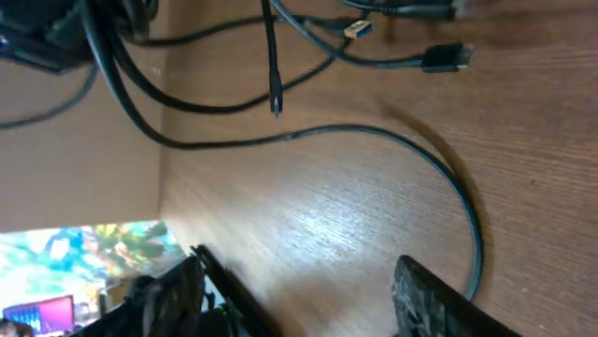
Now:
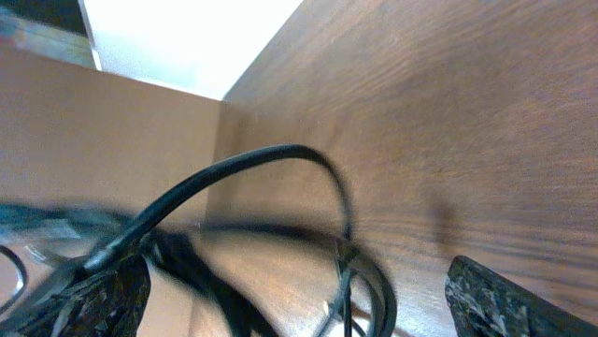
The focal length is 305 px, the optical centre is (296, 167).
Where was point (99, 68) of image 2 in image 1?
out of view
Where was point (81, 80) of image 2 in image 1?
out of view
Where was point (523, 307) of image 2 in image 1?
on the gripper
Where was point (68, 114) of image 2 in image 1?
out of view
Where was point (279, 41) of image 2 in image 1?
out of view
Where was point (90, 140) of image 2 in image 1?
out of view
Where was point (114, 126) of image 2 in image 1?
out of view
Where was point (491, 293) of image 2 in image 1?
on the gripper
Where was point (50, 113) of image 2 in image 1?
out of view
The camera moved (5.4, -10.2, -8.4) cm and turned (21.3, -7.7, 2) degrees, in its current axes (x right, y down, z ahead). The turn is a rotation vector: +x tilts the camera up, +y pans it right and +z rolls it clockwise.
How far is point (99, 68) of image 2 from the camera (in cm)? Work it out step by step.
Same point in image 1: out of view, so can't triangulate
Estimated depth ≈ 87.3 cm
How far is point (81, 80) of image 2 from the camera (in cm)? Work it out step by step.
Same point in image 1: out of view, so can't triangulate
Estimated depth ≈ 85.5 cm
